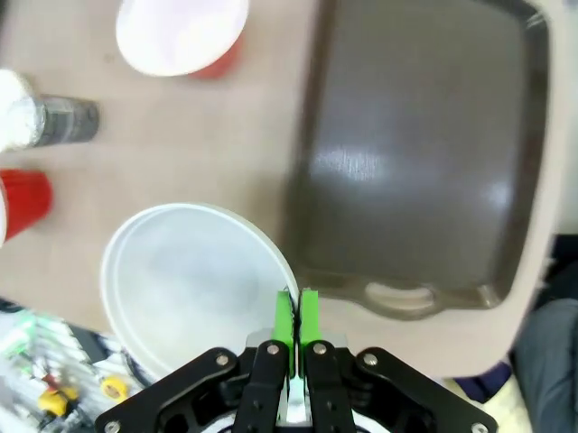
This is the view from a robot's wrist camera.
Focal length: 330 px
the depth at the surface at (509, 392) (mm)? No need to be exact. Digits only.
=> 796
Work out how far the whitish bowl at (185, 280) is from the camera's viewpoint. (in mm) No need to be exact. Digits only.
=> 180
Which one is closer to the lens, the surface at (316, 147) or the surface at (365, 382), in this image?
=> surface at (365, 382)
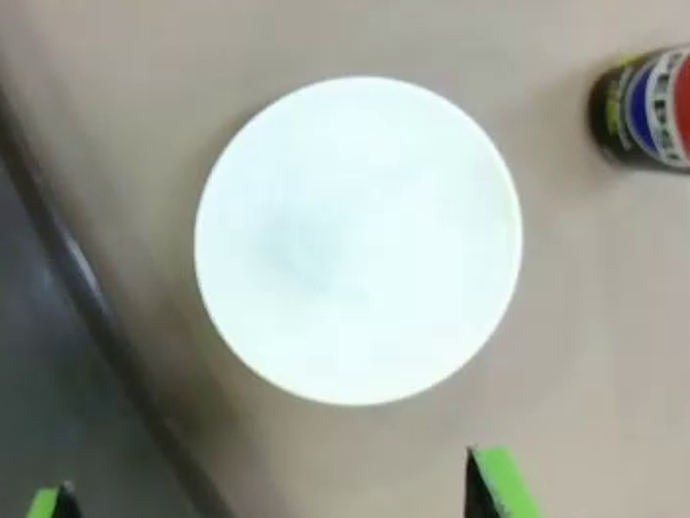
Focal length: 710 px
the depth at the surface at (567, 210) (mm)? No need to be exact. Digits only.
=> 324
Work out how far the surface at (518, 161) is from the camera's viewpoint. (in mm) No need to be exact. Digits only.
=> 313
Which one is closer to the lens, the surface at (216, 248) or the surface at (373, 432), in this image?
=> surface at (216, 248)
